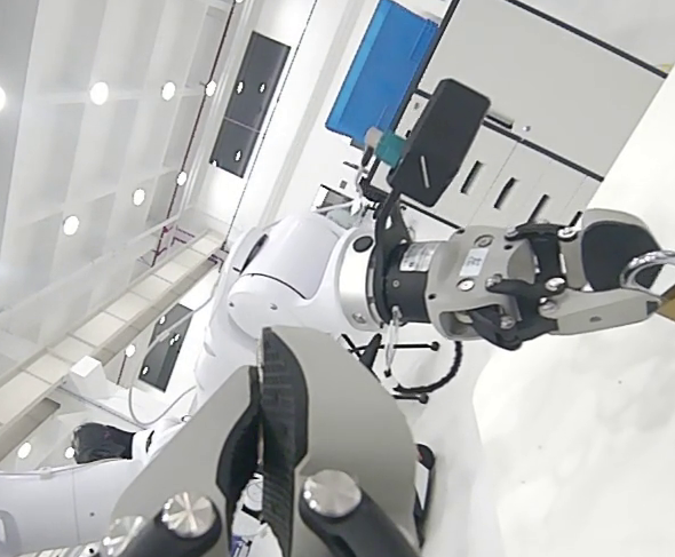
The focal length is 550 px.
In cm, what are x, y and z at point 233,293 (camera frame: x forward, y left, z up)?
(44.6, 8.1, -0.9)

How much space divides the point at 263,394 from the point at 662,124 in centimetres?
51.7

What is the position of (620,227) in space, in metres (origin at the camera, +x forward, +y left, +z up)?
(0.337, -0.154, 0.027)

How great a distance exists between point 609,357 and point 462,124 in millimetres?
215

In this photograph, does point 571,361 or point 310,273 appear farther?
point 571,361

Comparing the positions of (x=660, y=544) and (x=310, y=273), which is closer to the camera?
(x=660, y=544)

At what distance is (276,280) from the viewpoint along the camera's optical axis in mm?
421

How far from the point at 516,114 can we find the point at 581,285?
1.607 metres

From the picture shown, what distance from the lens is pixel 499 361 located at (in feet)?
2.070

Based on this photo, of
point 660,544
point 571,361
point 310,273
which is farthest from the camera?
point 571,361

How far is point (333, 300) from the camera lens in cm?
40.2

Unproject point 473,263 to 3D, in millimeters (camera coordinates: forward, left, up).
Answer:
(366, -84, 9)

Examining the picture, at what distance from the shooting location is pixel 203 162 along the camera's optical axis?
6264 millimetres

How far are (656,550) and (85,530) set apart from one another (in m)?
0.473

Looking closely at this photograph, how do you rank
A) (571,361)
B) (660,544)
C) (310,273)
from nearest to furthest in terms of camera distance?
(660,544) → (310,273) → (571,361)

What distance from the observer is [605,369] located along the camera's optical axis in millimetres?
424

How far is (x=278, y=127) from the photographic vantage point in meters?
6.073

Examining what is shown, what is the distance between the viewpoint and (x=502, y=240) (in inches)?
14.68

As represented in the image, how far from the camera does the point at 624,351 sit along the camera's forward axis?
1.349 feet

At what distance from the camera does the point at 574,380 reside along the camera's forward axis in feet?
1.491

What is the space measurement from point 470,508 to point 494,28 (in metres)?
1.627

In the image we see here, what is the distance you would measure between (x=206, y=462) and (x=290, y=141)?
6.155 meters
